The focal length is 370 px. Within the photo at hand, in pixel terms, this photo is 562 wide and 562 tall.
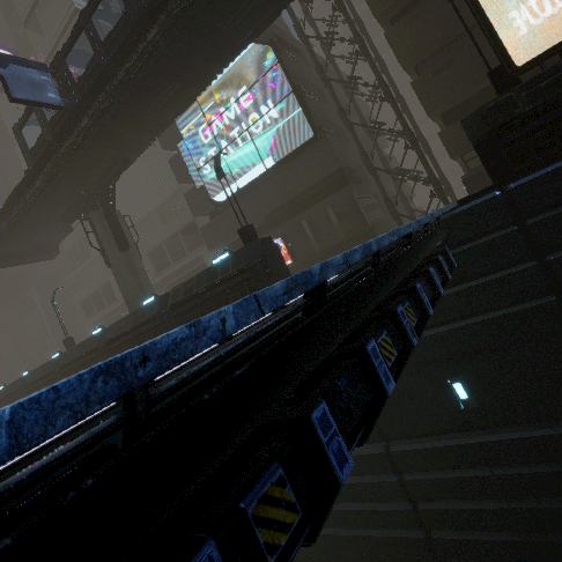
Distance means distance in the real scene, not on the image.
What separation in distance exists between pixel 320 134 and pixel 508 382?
54.3 ft

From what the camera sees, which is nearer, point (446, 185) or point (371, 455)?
point (371, 455)

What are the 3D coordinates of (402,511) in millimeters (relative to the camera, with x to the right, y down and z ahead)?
(3828, 7331, 12737)

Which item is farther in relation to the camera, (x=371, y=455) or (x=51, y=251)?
(x=51, y=251)

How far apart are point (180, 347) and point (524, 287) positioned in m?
10.4

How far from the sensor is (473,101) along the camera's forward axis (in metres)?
19.3

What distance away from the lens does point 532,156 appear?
937 cm

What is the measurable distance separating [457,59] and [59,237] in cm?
2957

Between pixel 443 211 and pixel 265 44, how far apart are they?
1990cm

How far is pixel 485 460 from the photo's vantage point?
1112cm

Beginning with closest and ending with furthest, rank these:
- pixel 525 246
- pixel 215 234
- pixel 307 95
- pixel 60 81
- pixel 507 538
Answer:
pixel 525 246 < pixel 507 538 < pixel 60 81 < pixel 307 95 < pixel 215 234

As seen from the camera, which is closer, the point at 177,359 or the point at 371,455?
the point at 177,359

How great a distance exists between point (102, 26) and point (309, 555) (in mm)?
49504

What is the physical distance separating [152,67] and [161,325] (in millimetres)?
11738

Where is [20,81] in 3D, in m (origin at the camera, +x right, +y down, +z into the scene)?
(-11.97, -9.16, 15.45)

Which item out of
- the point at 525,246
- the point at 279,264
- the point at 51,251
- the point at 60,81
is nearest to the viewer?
the point at 525,246

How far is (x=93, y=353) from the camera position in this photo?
2117cm

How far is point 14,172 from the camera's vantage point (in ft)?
171

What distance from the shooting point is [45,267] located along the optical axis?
5132 centimetres

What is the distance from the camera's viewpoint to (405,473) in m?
12.6

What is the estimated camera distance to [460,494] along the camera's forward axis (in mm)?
11680

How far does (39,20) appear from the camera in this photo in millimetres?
39346

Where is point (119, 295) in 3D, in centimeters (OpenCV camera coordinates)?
(-1892, 158, 4183)
